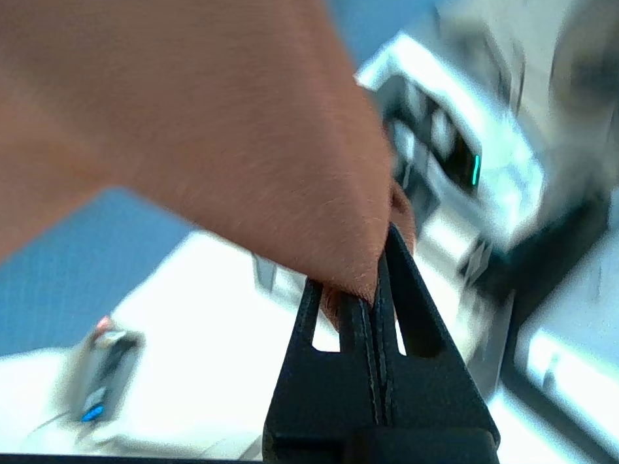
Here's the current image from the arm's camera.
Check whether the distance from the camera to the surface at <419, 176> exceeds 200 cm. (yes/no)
no

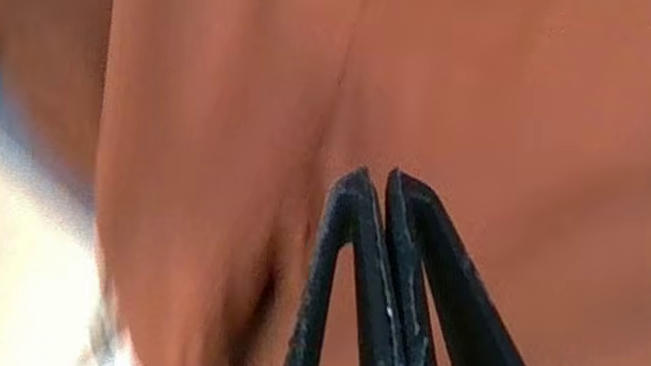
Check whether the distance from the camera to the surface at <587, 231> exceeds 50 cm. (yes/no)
no

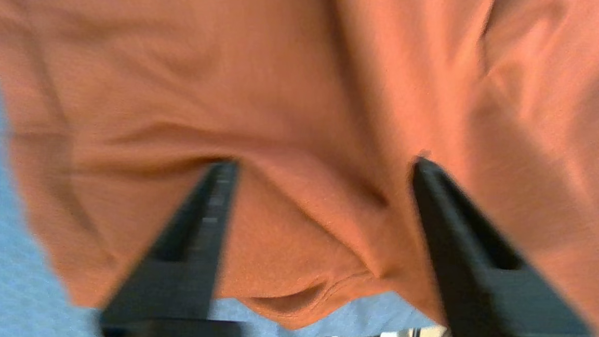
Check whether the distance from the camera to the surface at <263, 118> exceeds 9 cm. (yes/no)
yes

